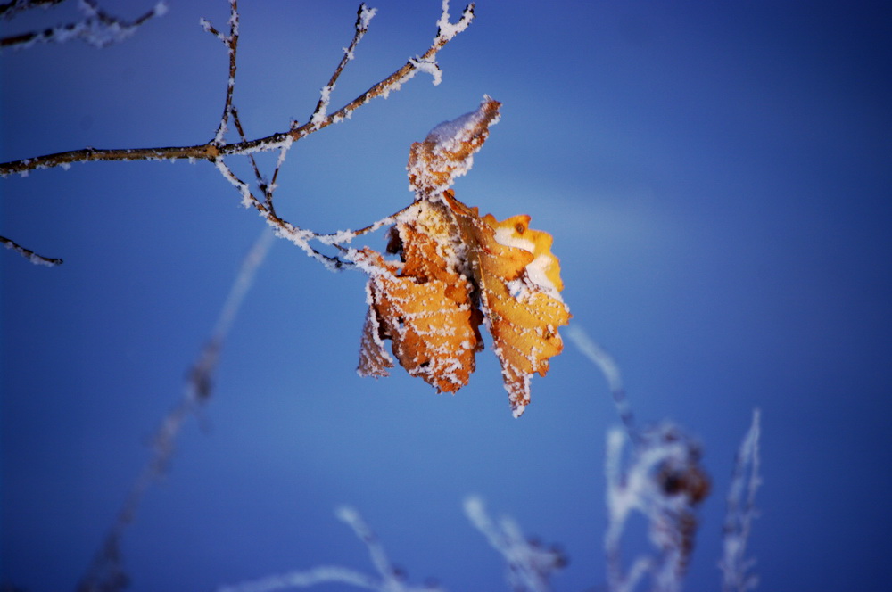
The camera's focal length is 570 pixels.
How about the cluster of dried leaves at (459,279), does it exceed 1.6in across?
Yes.

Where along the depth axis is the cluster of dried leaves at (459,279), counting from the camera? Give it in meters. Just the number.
0.213

